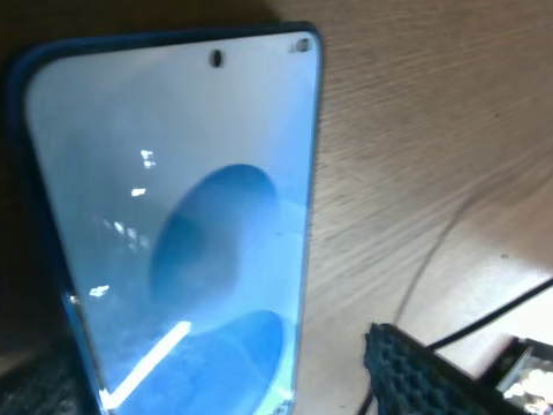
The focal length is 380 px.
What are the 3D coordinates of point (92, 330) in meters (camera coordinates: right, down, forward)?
(-0.039, 0.026, 0.076)

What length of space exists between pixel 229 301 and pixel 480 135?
17.1 cm

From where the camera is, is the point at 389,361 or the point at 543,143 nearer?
the point at 389,361

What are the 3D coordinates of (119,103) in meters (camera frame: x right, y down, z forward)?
(-0.028, -0.019, 0.064)

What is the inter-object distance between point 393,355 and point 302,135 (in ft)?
0.19

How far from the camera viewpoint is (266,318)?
117 millimetres

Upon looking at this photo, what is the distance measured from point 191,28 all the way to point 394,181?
0.368 feet

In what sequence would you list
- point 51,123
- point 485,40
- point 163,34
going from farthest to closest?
point 485,40
point 163,34
point 51,123

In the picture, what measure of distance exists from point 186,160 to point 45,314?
5.0 cm

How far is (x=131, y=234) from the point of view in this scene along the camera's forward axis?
0.07 metres

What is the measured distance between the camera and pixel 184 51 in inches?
2.72

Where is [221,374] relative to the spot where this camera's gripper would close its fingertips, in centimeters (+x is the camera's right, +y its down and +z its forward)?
(-0.7, 1.6, 1.6)

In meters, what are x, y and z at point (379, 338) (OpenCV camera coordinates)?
(0.026, 0.034, 0.099)

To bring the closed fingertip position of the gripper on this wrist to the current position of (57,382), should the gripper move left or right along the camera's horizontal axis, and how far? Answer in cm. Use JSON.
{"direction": "left", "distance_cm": 3.6}

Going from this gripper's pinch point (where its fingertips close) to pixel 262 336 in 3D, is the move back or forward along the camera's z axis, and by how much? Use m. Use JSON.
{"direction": "forward", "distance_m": 0.023}

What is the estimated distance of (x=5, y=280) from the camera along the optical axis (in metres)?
0.07

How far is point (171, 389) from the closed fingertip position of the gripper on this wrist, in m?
0.03

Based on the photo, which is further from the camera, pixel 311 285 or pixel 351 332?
pixel 351 332

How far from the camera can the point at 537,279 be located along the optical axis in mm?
477

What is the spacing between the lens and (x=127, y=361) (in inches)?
3.37

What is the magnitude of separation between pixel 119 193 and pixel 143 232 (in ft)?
0.03

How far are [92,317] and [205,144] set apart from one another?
4.4 centimetres

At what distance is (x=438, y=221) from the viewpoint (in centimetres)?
21.3

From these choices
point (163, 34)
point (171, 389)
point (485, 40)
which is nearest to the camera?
point (163, 34)

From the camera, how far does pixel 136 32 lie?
75 millimetres

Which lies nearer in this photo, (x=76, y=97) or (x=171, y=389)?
(x=76, y=97)

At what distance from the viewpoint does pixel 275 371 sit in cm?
13.3
